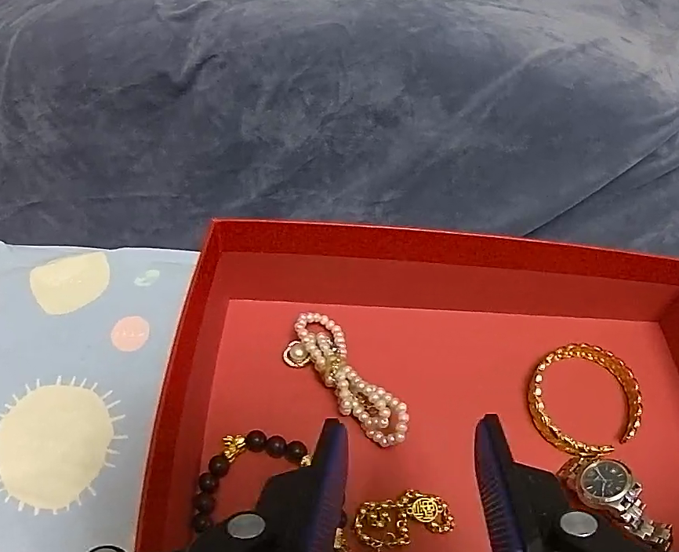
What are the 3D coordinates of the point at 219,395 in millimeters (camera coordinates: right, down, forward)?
(-51, 48, 194)

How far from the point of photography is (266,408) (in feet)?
0.63

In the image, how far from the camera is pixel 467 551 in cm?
15.4

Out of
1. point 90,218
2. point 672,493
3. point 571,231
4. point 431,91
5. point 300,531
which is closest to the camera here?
point 300,531

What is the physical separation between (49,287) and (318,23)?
1.537 ft

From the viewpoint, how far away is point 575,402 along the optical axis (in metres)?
0.20

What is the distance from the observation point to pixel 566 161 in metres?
0.58

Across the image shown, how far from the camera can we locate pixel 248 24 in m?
0.55

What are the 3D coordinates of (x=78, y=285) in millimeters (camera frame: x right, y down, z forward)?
(-138, 2, 229)

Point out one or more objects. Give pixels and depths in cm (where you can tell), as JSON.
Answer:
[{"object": "pearl strand", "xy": [350, 379]}, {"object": "red tray", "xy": [442, 265], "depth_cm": 20.9}, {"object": "dark bead bracelet", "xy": [230, 477]}, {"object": "gold bangle", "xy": [587, 395]}, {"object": "gold chain", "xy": [403, 518]}]

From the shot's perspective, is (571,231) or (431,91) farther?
(571,231)

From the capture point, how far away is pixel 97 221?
0.72 m

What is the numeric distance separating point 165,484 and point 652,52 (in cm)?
83.9

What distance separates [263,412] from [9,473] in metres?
0.12

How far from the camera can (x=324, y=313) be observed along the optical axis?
0.22 meters

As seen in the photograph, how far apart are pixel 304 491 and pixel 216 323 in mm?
126

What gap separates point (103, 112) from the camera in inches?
24.21

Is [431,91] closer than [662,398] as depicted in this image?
No
